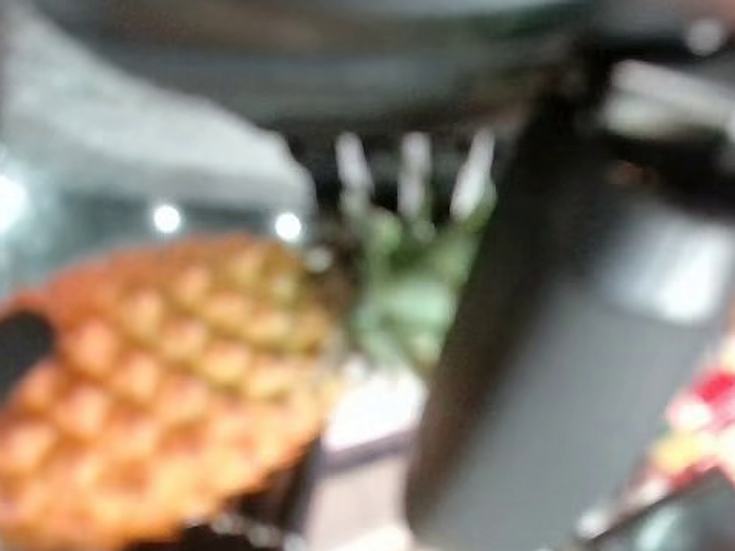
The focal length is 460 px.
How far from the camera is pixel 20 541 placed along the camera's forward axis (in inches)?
4.92

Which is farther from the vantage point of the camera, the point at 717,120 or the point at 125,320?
the point at 125,320

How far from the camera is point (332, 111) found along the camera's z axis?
0.07 metres

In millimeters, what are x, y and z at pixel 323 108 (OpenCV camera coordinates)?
(-6, -25, 70)

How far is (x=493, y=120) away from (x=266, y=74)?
32 millimetres

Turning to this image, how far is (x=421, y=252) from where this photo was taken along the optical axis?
0.15 meters

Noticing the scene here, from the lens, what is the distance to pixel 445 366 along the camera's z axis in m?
0.07

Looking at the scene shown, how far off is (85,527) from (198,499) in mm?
27

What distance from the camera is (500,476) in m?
0.07

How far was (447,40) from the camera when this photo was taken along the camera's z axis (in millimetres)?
52

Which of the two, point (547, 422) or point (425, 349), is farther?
point (425, 349)

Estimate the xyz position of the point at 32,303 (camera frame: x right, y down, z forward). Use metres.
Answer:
(-0.090, 0.008, 0.137)

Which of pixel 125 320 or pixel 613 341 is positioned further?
pixel 125 320

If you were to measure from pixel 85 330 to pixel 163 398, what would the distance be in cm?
2.6

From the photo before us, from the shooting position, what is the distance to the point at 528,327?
0.05 meters

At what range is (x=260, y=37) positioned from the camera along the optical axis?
0.06 metres

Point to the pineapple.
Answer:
(138, 396)

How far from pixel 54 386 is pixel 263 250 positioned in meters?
0.06
